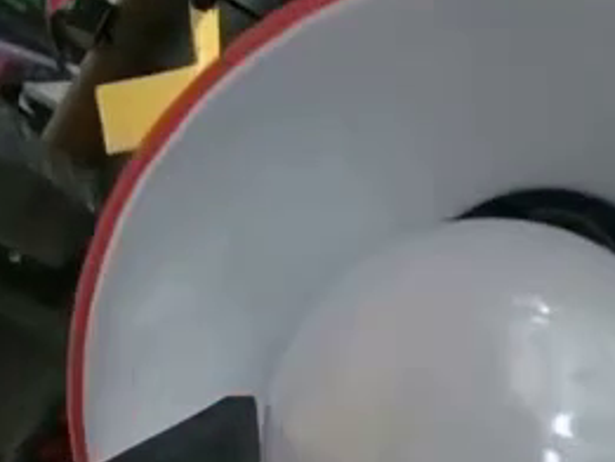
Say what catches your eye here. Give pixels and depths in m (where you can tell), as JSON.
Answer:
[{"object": "pale white lightbulb", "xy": [481, 444], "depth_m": 0.078}, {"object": "dark socket", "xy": [587, 232]}]

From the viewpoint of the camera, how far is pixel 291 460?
0.286 ft

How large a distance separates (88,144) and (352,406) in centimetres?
13.1

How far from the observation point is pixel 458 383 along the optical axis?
0.261 ft

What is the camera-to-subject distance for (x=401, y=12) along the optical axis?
9.2 cm

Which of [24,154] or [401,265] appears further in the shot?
[24,154]

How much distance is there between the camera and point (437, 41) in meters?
0.097

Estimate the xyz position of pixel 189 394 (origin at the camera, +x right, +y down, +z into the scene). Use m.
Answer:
(-0.019, 0.027, 0.125)

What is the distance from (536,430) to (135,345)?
0.208 feet

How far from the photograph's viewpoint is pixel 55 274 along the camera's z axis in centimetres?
17.6

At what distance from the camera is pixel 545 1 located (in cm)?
9.0

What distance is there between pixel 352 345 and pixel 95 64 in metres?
0.144

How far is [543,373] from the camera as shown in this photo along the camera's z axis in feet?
0.256

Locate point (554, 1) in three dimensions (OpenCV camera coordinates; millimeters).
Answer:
(29, -27, 90)

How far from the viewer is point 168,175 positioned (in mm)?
105

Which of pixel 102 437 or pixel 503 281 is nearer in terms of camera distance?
pixel 503 281

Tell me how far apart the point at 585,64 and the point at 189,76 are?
0.117 metres
